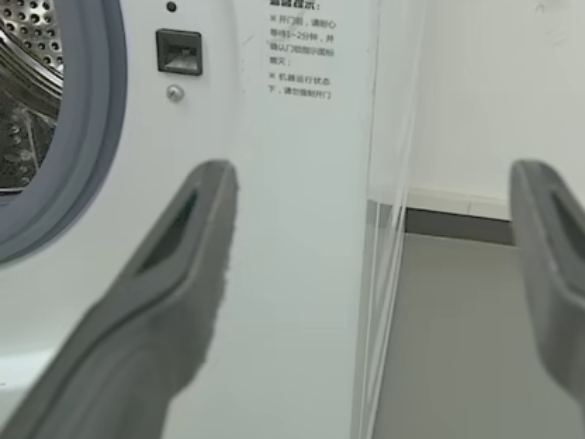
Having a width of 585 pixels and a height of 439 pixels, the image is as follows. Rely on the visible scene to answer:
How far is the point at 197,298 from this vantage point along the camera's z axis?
9.1cm

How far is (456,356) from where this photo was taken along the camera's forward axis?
2.761 ft

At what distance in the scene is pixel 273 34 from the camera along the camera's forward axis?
304 millimetres

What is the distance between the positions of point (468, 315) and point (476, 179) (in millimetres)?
201

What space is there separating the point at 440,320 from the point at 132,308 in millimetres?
848

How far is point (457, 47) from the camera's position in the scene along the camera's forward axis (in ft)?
2.906

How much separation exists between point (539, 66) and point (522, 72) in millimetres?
23

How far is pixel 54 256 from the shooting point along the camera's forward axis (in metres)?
0.440

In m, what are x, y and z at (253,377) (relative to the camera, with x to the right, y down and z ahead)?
(-0.022, 0.092, 0.424)

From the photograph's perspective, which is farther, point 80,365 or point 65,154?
point 65,154

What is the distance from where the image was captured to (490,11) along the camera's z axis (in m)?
0.850

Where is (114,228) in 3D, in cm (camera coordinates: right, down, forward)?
(-10.2, 0.4, 41.5)

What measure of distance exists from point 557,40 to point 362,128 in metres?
0.636

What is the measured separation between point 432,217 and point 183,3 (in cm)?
75.3

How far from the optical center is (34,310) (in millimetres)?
468

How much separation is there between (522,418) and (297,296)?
487mm

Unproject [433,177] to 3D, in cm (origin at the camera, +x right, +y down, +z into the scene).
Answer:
(20.6, -6.1, 99.5)

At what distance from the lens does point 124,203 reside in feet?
1.325

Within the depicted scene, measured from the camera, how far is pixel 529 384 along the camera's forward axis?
802 mm
